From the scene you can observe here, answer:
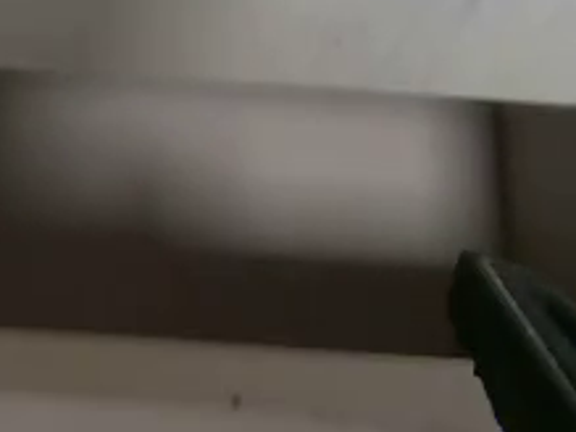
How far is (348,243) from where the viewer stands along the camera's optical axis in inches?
12.36

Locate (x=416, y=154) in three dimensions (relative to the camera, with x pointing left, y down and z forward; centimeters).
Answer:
(-4.3, -2.1, 32.9)

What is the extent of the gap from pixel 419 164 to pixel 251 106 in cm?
6.3

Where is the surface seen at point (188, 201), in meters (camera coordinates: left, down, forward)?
(0.036, -0.005, 0.307)

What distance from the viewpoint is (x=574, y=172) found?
29.1 centimetres

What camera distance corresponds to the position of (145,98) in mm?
317

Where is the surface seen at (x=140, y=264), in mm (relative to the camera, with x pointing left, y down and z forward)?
(51, 17, 297)

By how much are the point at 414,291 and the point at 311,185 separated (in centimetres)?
5.1

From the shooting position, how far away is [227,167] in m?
0.314

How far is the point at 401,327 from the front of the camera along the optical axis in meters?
0.310

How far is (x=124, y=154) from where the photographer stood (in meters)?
0.307

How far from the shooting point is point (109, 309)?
291 mm

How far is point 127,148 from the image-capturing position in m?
0.308

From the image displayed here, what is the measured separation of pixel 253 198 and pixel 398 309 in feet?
0.205

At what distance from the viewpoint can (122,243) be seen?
29.7 cm
